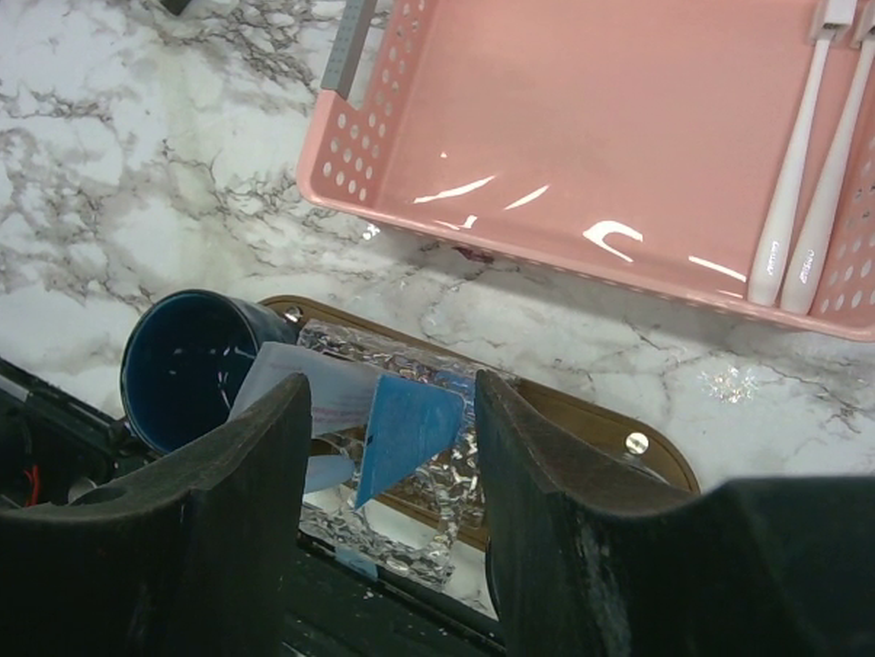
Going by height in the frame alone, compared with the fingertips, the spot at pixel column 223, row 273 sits higher.
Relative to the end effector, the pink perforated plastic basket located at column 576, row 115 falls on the right.
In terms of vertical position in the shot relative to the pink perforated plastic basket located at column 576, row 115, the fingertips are further down.
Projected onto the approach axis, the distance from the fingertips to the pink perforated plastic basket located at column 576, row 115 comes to 24 cm.
